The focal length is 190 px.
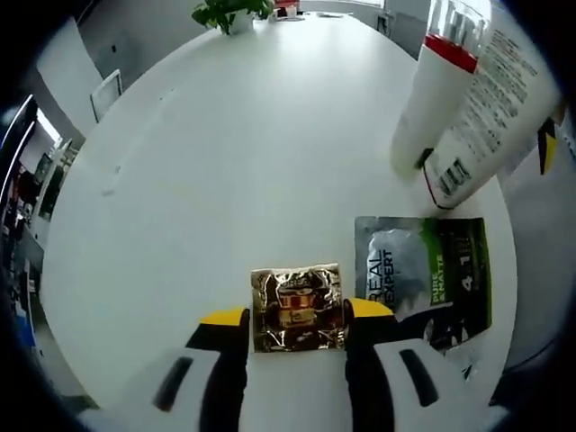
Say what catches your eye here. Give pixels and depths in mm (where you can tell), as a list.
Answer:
- white table (225, 153): 185 mm
- red collar (451, 53)
- white tube (490, 99)
- small gold sachet (298, 308): 121 mm
- green sachet (432, 270): 116 mm

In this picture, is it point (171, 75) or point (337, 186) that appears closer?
point (337, 186)

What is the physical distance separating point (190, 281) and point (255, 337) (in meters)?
0.07

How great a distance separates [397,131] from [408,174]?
4.1 centimetres

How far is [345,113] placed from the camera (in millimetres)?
195

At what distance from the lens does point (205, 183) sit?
17.2cm

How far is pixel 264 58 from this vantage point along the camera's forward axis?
0.990 feet

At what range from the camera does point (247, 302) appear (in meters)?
0.12

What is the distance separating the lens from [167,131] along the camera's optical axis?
22.2 cm

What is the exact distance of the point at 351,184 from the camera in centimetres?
15.6

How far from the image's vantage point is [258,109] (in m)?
0.21

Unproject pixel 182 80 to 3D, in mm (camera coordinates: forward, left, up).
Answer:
(318, 269, 330)

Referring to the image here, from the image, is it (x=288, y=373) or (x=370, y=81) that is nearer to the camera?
(x=288, y=373)

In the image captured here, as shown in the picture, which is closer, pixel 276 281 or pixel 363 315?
pixel 363 315

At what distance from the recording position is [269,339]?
0.370 ft

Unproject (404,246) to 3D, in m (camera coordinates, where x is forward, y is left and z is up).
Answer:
(0.128, -0.087, -0.024)

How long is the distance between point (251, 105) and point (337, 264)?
0.712 ft

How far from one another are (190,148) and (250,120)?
0.08 metres
